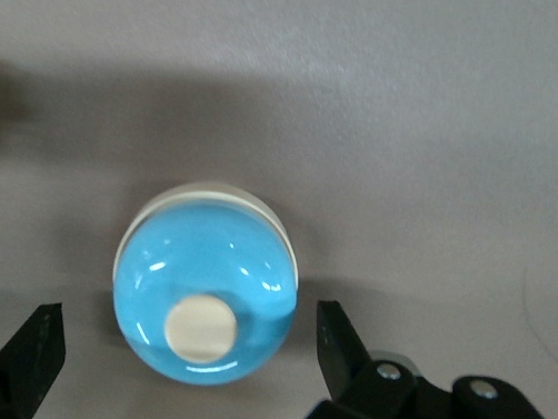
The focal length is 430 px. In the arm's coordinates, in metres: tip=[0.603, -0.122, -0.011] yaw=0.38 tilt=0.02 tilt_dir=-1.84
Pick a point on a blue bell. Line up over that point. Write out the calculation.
Blue bell: pixel (203, 296)
Where the gripper would land: (189, 310)
Error right in the image: about 0.007 m
Error up in the image: about 0.026 m
Image right, in the arm's axes = (cos(yaw), sin(yaw)) = (cos(0.38), sin(0.38)) = (0.929, 0.371)
Image up, in the arm's axes = (-sin(yaw), cos(yaw)) = (-0.371, 0.929)
Move = error right * image right + error up * image up = 0.007 * (0.929, 0.371) + 0.026 * (-0.371, 0.929) = (-0.003, 0.027) m
Goal = tip + move = (0.603, -0.122) + (-0.003, 0.027) = (0.600, -0.095) m
Length of the move = sqrt((-0.003)^2 + 0.027^2) = 0.027 m
Lined up to begin with (within 0.02 m)? 0.027 >= 0.02, so no
